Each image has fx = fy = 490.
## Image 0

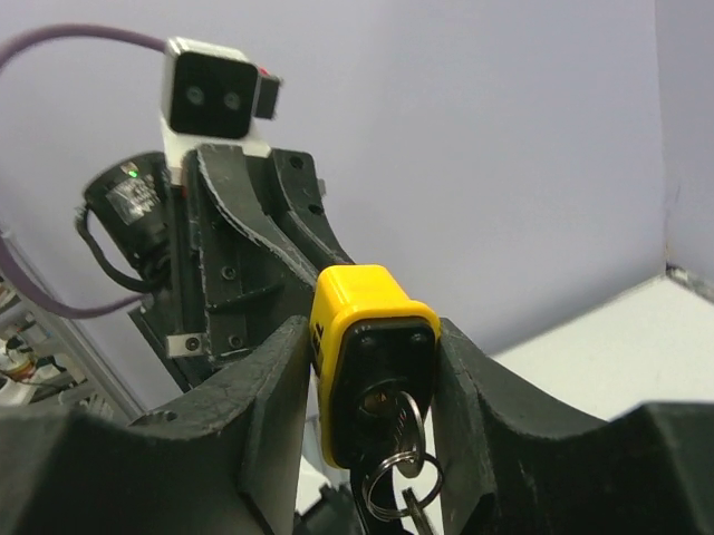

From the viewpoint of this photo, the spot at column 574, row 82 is 750 millimetres away.
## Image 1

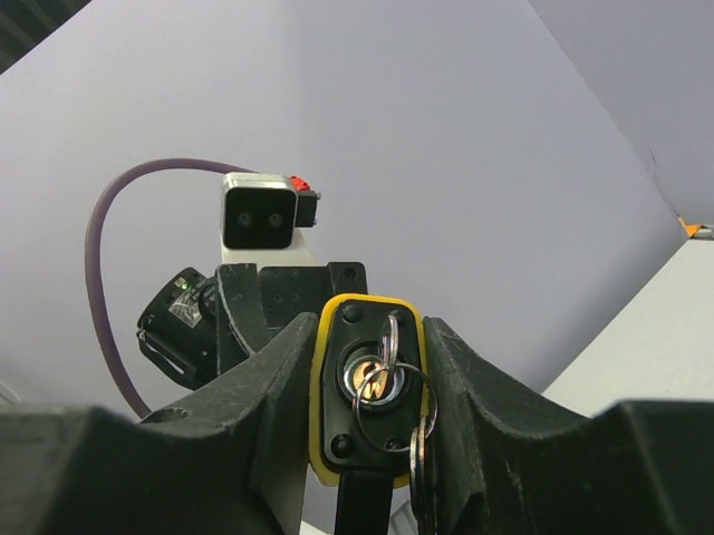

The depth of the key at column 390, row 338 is 122 millimetres.
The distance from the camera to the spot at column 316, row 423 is 120 millimetres.
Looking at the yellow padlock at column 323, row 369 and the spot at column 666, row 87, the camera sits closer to the yellow padlock at column 323, row 369.
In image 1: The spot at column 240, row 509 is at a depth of 66 millimetres.
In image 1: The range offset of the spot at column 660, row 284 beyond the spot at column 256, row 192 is 548 millimetres.
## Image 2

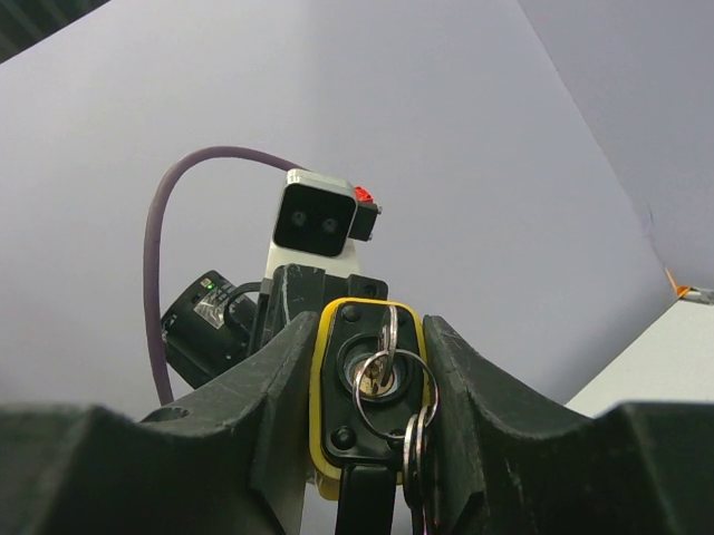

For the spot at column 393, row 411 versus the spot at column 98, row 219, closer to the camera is the spot at column 393, row 411.
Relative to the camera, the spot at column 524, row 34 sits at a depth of 800 millimetres.
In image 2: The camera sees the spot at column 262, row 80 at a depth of 703 millimetres.
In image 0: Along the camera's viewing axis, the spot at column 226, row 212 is 193 millimetres out.
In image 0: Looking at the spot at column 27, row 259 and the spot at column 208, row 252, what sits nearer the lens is the spot at column 208, row 252.
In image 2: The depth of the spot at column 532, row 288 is 847 millimetres.
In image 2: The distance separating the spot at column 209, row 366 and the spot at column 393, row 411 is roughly 217 millimetres.
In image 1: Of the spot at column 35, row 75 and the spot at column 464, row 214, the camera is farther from the spot at column 464, row 214.
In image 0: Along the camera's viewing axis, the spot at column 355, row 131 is 708 millimetres out.
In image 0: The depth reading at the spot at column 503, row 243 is 854 millimetres.
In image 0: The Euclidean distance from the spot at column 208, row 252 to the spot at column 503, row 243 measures 729 millimetres.
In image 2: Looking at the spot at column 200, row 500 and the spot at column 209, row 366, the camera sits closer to the spot at column 200, row 500.
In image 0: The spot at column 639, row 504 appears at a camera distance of 35 millimetres.
